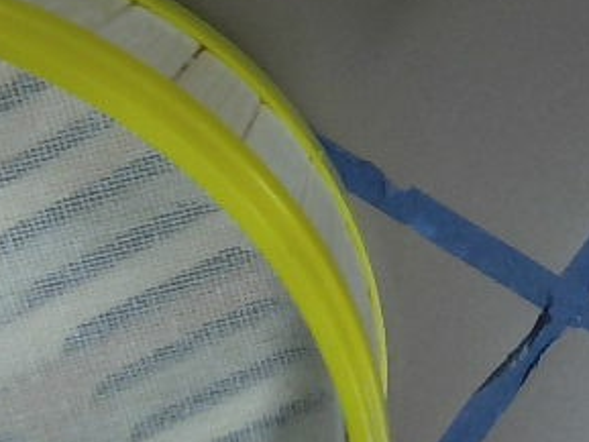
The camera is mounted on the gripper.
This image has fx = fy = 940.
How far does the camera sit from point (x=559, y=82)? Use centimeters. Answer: 21.9 centimeters
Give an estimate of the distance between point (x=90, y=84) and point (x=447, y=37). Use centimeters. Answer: 9.0 centimeters
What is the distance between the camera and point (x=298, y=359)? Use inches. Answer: 8.7 inches
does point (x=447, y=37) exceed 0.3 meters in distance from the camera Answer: no
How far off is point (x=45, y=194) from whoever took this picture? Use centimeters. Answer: 21.2 centimeters
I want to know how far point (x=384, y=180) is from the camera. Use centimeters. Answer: 23.1 centimeters
